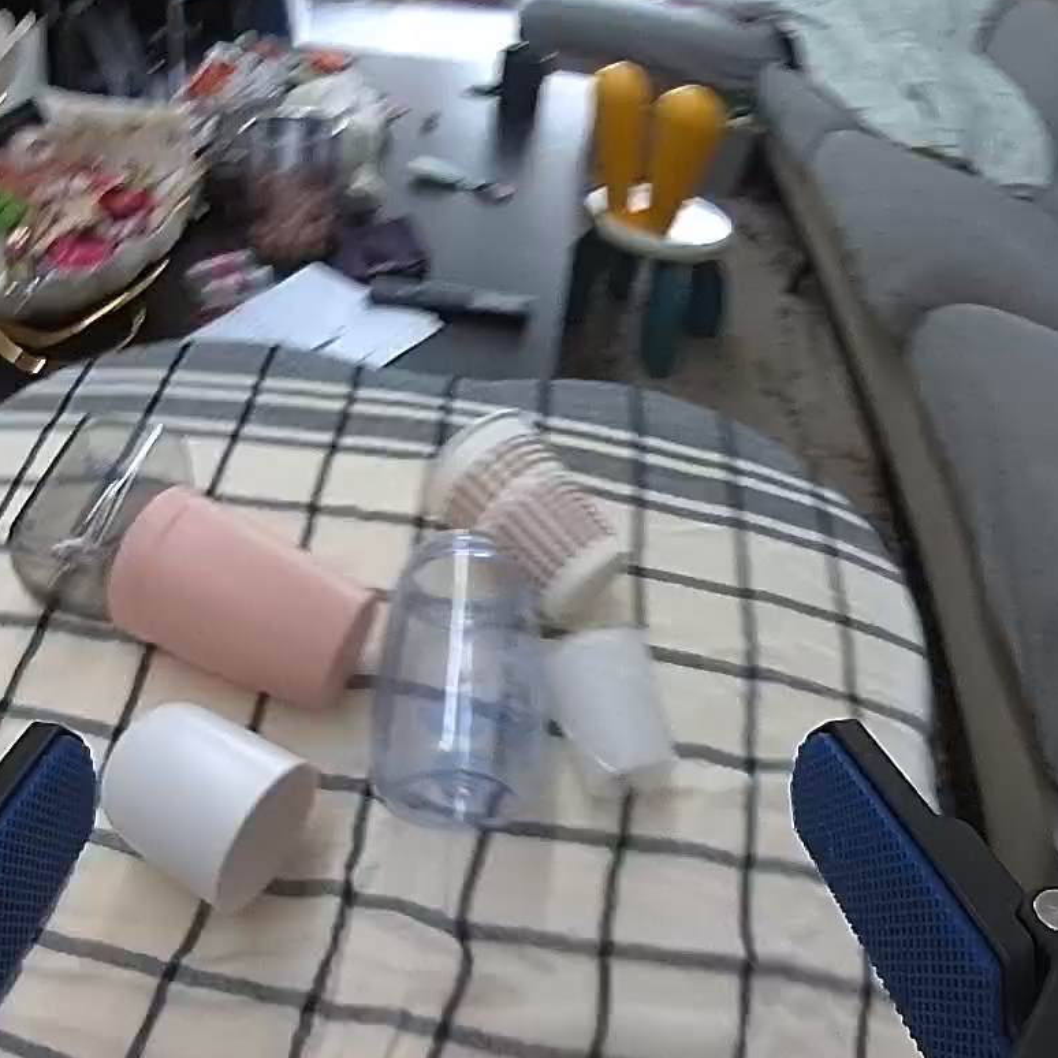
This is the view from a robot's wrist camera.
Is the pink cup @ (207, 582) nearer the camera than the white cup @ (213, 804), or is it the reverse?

white cup

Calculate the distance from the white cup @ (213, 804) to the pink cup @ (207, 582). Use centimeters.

10.7

